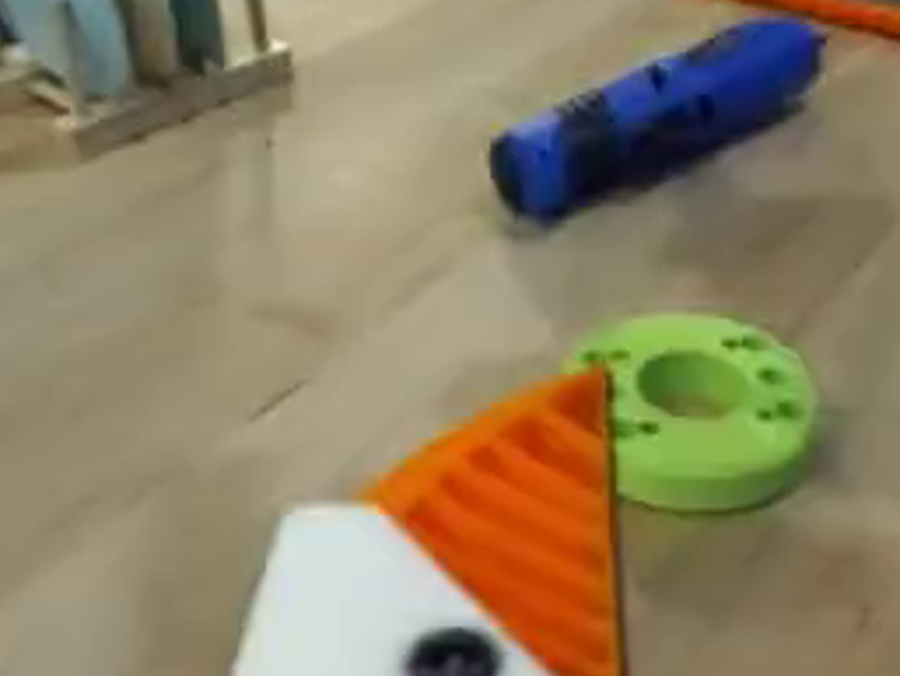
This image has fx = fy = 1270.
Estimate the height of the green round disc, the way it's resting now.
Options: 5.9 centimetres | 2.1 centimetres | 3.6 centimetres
2.1 centimetres
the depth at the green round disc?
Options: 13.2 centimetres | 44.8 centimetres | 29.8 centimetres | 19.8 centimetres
44.8 centimetres
